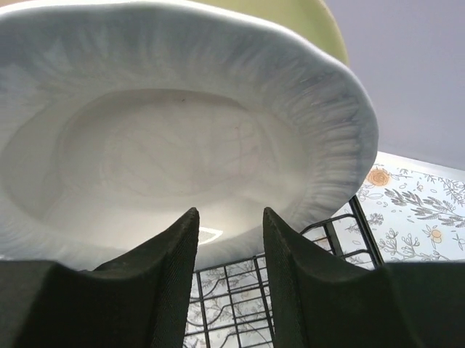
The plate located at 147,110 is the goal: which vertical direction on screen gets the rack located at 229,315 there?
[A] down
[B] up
[B] up
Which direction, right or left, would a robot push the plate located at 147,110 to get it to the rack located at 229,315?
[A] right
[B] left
[A] right
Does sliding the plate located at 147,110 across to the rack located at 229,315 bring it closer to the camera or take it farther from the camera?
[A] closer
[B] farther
[B] farther
